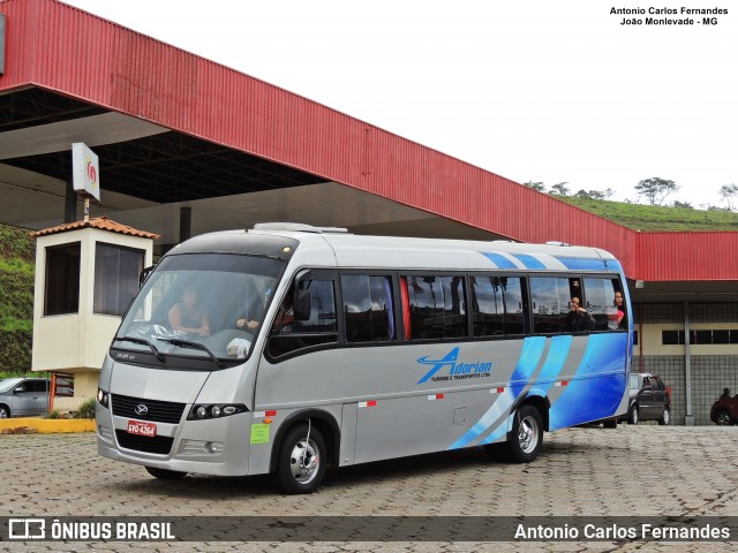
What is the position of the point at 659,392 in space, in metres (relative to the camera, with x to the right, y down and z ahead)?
(8.02, 3.20, 30.08)

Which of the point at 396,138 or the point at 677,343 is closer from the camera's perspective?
the point at 396,138

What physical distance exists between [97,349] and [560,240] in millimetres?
17719

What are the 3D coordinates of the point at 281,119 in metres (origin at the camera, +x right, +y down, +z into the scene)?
(-1.82, -3.29, 22.77)

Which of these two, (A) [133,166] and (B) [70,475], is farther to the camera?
(A) [133,166]

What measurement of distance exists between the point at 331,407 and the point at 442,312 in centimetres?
233

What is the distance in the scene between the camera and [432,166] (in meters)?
27.6

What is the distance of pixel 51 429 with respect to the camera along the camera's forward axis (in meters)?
17.8

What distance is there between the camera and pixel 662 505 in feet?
34.8

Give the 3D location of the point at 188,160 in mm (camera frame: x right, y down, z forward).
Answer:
(-4142, -2660, 24969)

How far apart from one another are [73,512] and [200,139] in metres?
13.9

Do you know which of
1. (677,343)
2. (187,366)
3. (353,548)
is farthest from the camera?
(677,343)

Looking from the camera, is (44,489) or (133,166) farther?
(133,166)

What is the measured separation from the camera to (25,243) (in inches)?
2314

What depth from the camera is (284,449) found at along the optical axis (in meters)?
10.7

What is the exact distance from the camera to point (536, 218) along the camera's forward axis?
31.7 metres

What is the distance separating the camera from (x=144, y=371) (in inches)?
416

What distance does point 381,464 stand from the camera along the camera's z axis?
45.7 feet

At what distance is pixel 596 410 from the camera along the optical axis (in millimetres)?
15461

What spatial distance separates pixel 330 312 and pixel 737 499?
4553mm

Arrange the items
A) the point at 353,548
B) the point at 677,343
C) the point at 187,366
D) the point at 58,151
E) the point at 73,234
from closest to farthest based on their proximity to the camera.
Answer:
1. the point at 353,548
2. the point at 187,366
3. the point at 73,234
4. the point at 58,151
5. the point at 677,343

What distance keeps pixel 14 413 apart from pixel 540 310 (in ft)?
60.3

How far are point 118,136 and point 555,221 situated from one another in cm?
1466
